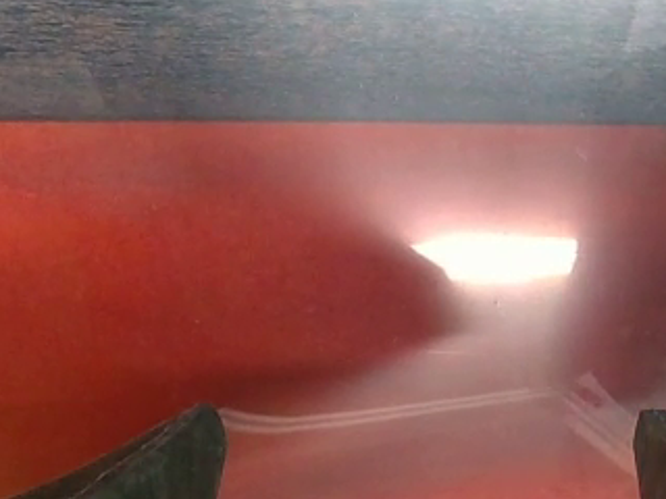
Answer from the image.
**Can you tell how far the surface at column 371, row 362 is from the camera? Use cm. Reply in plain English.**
The estimated depth of the surface at column 371, row 362 from the camera is 16.6 cm.

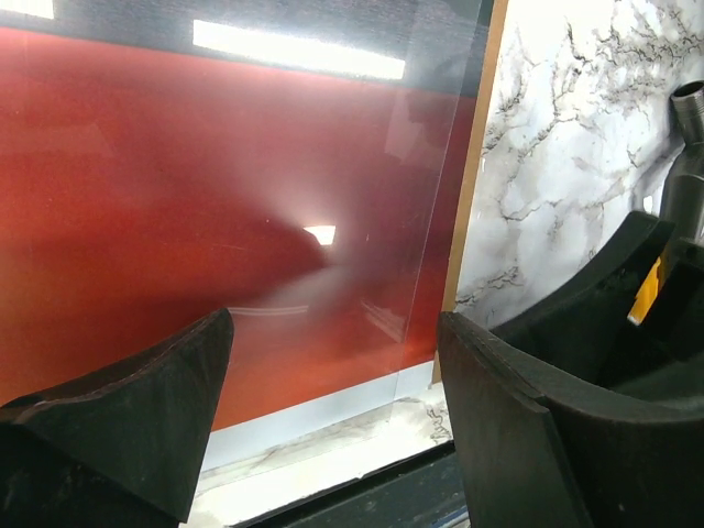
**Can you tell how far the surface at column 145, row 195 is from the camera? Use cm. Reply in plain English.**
The estimated depth of the surface at column 145, row 195 from the camera is 12.7 cm.

